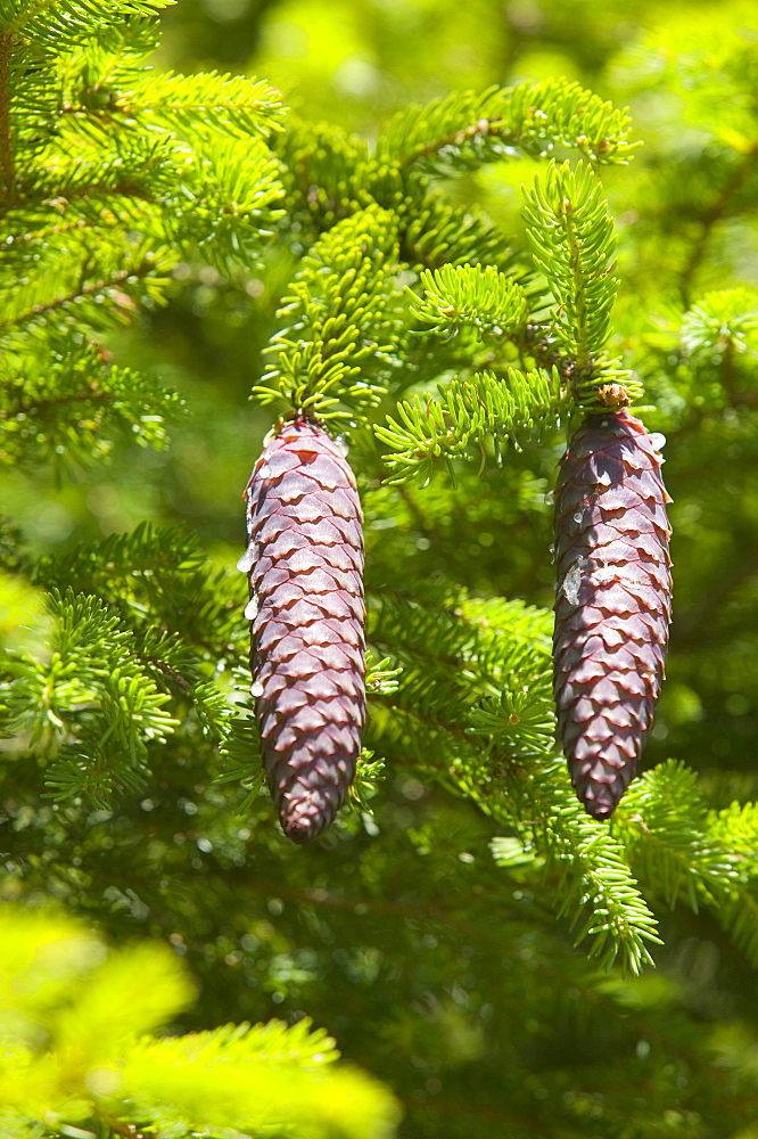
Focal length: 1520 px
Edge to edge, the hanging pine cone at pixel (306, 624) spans 0.03m.
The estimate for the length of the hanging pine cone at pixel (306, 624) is 0.11m.
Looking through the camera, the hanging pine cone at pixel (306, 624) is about 0.41m away.
